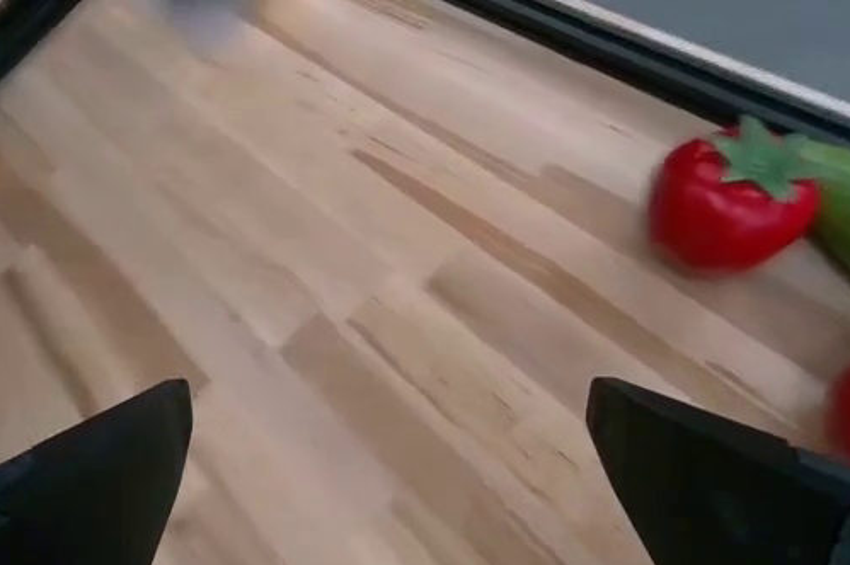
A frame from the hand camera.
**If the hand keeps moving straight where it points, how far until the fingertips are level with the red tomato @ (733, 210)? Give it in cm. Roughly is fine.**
About 15 centimetres

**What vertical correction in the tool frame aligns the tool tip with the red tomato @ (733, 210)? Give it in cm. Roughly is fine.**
1 centimetre up

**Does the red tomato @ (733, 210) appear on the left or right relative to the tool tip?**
Right

